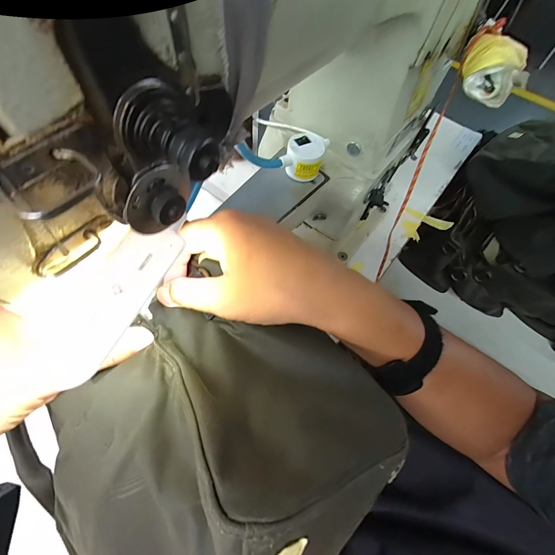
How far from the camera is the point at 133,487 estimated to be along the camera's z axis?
15.6 cm

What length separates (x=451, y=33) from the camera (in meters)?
0.223

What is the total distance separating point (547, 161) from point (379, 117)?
1.109 ft

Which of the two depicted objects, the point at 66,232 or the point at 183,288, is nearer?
the point at 66,232

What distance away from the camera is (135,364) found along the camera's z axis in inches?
7.61

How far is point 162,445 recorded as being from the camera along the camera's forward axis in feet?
0.514

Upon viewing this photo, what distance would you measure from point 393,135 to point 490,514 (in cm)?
46.0

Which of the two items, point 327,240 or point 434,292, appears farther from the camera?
point 434,292

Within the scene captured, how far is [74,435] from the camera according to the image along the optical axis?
0.178m

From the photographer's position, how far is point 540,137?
1.678 feet

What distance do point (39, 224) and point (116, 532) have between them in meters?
0.162

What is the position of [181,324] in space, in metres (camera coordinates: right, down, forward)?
(-0.072, 0.035, 0.218)

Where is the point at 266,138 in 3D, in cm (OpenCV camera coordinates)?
(-1.4, -16.8, 35.3)

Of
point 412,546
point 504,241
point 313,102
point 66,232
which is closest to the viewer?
point 66,232

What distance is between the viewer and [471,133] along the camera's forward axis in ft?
1.934

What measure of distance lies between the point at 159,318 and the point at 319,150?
0.209 metres

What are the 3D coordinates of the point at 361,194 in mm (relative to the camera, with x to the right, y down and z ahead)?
(94, -93, 327)

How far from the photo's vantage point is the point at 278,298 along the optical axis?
0.577ft

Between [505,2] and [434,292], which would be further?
[505,2]

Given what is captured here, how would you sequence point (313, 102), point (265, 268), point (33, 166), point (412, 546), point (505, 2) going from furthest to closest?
1. point (505, 2)
2. point (412, 546)
3. point (313, 102)
4. point (265, 268)
5. point (33, 166)

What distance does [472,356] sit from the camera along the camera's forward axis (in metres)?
0.255

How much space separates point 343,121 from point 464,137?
44.9cm

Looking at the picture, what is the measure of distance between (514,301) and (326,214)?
48.0cm
